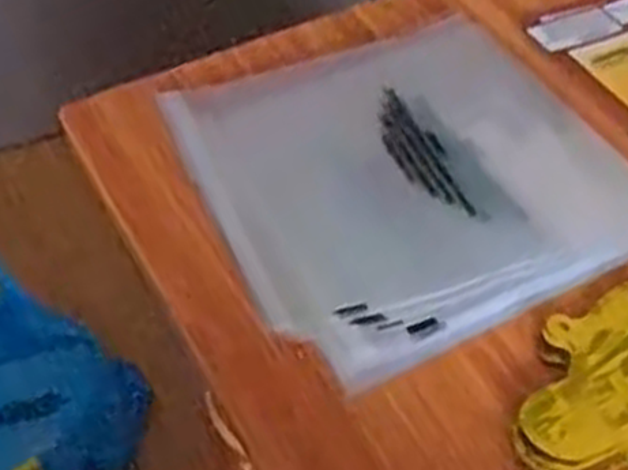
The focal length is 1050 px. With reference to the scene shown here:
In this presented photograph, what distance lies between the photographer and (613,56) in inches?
24.68

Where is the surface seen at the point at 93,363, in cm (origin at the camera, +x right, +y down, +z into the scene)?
(-30.1, 17.7, 146.7)

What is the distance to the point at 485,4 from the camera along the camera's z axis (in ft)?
2.15

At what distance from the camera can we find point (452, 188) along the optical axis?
0.56 metres

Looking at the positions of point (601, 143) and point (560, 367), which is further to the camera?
point (601, 143)

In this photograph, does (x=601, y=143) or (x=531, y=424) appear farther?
(x=601, y=143)

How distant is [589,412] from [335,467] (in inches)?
4.51

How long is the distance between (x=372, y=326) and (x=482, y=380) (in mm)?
59

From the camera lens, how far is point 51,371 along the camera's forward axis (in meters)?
1.45

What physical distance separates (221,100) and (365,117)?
0.287ft

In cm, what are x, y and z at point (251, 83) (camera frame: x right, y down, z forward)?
(-3.6, -8.9, 63.5)

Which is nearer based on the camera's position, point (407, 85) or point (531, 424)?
point (531, 424)

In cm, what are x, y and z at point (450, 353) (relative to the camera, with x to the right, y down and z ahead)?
(6.4, 5.6, 48.7)

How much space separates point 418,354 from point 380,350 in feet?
0.06

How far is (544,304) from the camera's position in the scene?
503 millimetres

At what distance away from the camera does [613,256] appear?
520mm

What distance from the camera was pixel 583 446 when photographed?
44.2cm

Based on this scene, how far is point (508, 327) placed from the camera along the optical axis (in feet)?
1.62

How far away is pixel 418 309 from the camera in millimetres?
501

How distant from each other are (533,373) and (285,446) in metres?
0.12

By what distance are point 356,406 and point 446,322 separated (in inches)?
2.53
